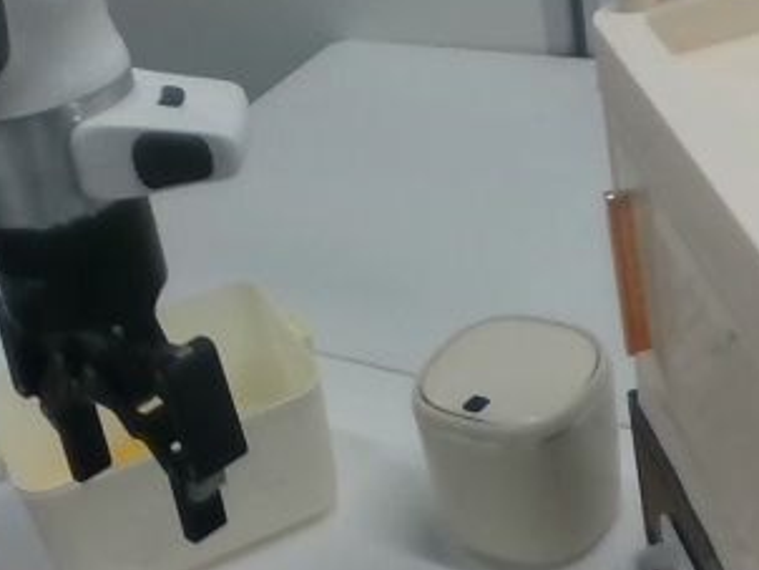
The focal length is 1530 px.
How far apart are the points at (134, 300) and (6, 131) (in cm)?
9.6
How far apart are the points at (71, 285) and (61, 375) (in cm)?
7.4
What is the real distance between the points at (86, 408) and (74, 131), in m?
0.192
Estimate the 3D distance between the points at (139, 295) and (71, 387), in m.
0.092
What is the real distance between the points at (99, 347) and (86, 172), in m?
0.096
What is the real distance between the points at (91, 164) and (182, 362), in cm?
9.3
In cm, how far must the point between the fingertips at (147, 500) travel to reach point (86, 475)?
4.4
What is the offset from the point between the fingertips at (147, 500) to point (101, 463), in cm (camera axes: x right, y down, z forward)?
-2.6, -1.5, 3.2
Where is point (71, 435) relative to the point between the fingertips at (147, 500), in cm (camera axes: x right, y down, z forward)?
-3.9, -3.1, 1.5
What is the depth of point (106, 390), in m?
0.677
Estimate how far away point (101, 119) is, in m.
0.609
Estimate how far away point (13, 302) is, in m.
0.659
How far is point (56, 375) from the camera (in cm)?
71.0
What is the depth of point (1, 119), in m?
0.601
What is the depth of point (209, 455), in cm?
66.3
